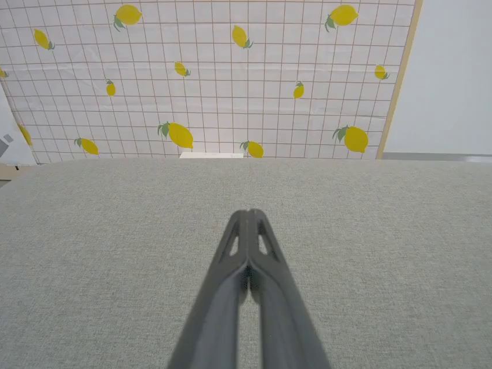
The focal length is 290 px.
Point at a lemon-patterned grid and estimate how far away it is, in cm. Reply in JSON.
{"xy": [264, 74], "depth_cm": 86.2}
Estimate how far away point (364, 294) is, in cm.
24.0
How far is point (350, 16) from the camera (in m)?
0.764
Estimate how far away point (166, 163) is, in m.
0.470
